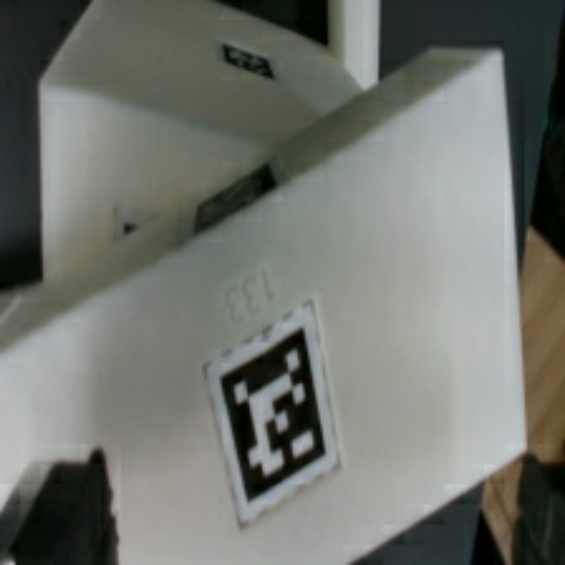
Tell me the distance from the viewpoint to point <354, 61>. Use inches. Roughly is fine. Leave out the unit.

9

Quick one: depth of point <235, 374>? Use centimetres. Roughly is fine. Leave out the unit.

9

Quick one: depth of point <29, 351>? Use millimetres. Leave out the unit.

80

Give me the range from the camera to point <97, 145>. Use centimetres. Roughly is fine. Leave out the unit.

10

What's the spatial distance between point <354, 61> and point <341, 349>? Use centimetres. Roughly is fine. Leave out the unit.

15

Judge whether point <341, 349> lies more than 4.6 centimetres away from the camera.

Yep

